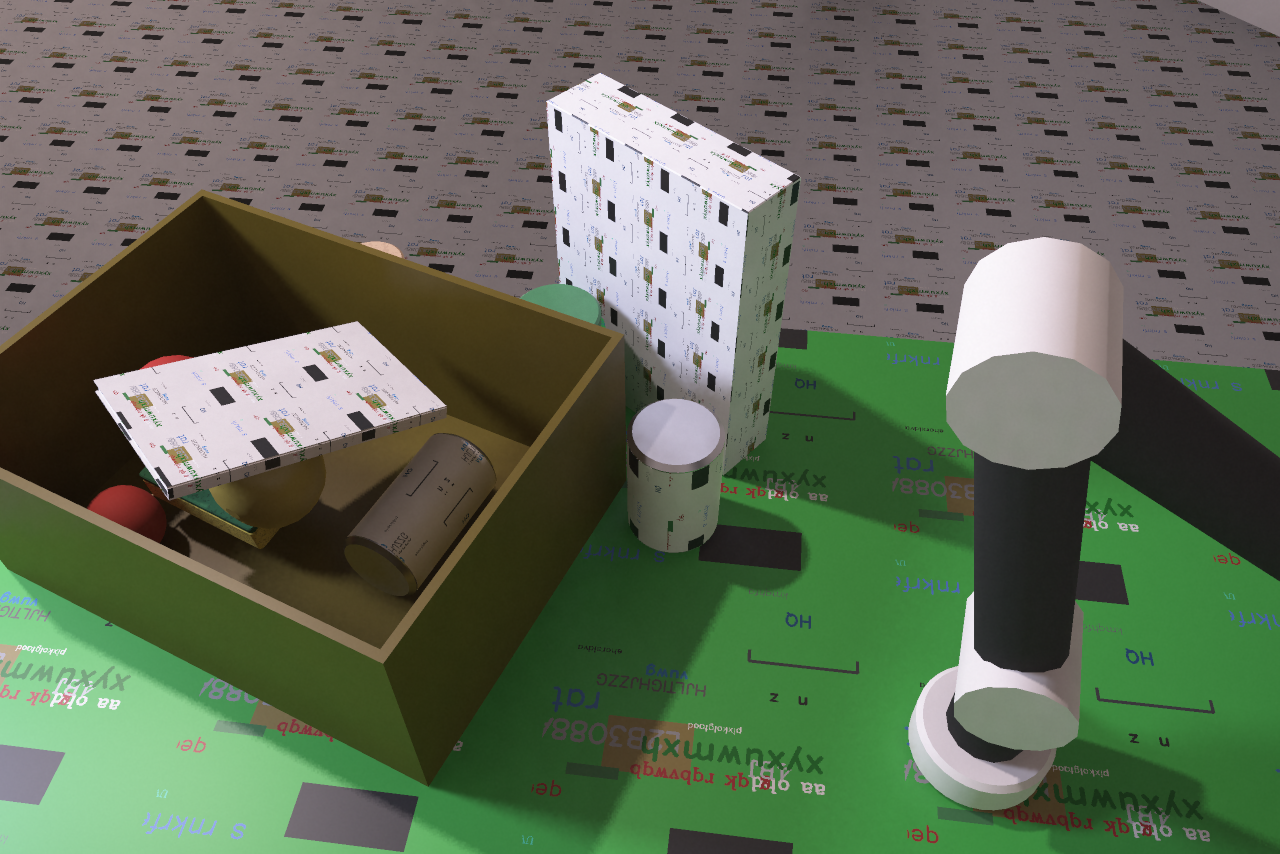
(1) Can you estimate how far the book at pixel x=264, y=406 is from the spot at x=1225, y=556? Reply in plain English.
Solution: Just about 751 mm.
(2) Depth estimate for the can at pixel x=420, y=514, please. Reply in plain English.
Solution: Maybe 795 mm.
(3) What's nearer the camera in this picture, the box at pixel x=675, y=250 or the spot at x=688, y=106? Reply in plain English.
Solution: That would be the box at pixel x=675, y=250.
(4) I'd like the distance from the camera to the spot at x=1225, y=556. Reply in plain English.
Solution: It's roughly 848 mm from the lens.
(5) What's the camera depth reading for the book at pixel x=264, y=406? Reply in plain English.
Solution: 744 mm, roughly.
(6) Let me know the depth of the spot at x=438, y=387. Reply in plain English.
Solution: Roughly 922 mm from the viewpoint.
(7) How much distance separates the camera from the spot at x=428, y=841? Reply in plain English.
Solution: Its depth is about 698 mm.
(8) Distance of the spot at x=546, y=561 from camera < 2000 mm? (yes/no)
Solution: yes
